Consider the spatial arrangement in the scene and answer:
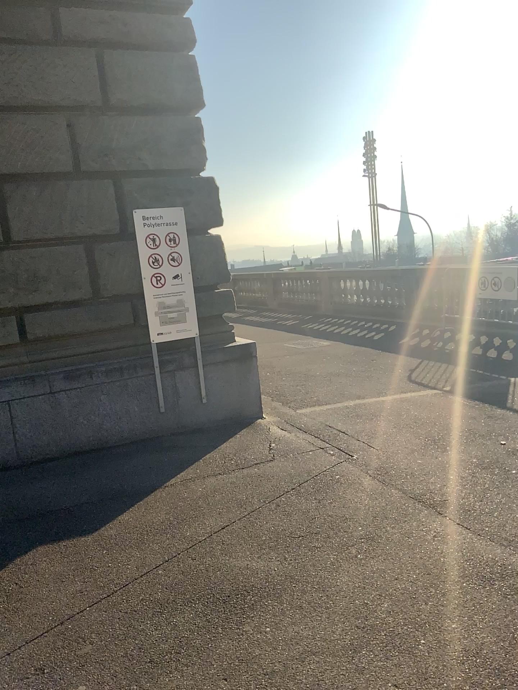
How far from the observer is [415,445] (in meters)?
4.42

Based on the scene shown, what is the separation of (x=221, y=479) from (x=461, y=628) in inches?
77.5

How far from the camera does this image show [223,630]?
236 cm

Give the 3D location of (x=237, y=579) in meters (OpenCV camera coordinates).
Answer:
(-0.10, 1.15, 2.72)

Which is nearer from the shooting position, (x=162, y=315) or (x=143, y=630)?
(x=143, y=630)

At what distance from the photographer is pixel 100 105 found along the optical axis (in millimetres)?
4660

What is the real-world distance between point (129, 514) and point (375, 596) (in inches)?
62.9

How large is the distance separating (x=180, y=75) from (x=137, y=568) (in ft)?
12.9

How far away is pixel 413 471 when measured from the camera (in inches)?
153

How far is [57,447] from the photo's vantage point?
4.55 meters

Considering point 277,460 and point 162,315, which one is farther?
point 162,315

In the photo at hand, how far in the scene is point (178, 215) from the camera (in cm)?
478

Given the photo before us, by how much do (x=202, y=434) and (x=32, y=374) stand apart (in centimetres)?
148

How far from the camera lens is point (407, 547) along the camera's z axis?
290 centimetres

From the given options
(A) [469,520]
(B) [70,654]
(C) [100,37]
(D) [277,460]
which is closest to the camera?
(B) [70,654]

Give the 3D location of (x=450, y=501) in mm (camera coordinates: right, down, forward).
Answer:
(1078, 918, 3207)

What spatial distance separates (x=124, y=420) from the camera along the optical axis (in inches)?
190

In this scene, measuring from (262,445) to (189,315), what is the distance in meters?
1.25

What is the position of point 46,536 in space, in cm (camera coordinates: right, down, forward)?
(-120, 113, 326)

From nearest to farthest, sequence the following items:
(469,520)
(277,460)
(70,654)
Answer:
(70,654) < (469,520) < (277,460)

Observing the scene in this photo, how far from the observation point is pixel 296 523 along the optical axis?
10.6 ft

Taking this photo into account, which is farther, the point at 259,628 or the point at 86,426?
the point at 86,426

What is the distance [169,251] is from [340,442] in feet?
6.90
